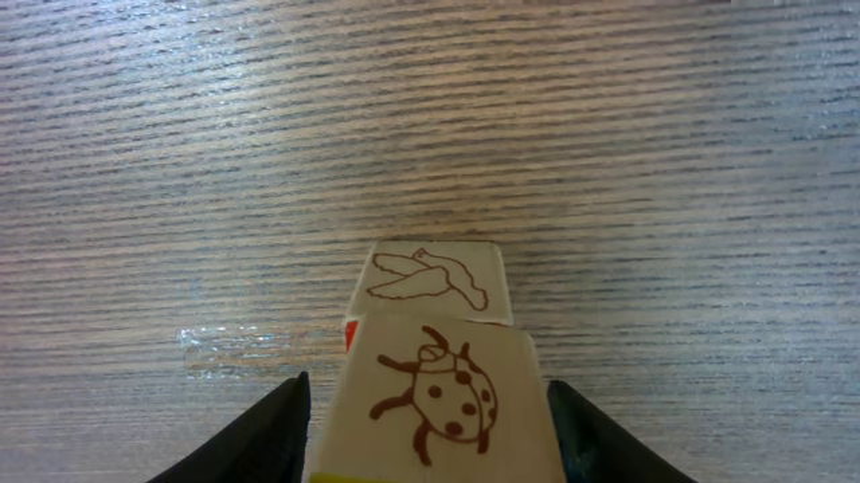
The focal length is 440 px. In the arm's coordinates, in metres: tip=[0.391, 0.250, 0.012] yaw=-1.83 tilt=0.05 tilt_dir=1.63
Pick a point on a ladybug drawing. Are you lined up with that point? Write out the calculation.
Ladybug drawing: pixel (437, 396)
Where the gripper would land: (430, 338)
Error right in the picture ~ 0.003 m
Error up in the picture ~ 0.027 m (measured parallel to the ground, though from here the point appears below the landing spot)
Picture right, in the arm's axes = (cos(yaw), sin(yaw)) = (cos(-1.83), sin(-1.83)) = (-0.256, -0.967)
Picture up, in the arm's axes = (-sin(yaw), cos(yaw)) = (0.967, -0.256)
Move = error right * picture right + error up * picture up = 0.003 * (-0.256, -0.967) + 0.027 * (0.967, -0.256) = (0.025, -0.010) m
New position = tip + move = (0.391, 0.250) + (0.025, -0.010) = (0.416, 0.240) m
Length of the move = sqrt(0.025**2 + (-0.010)**2) = 0.027 m
Lined up (within 0.02 m)? 0.027 >= 0.02, so no
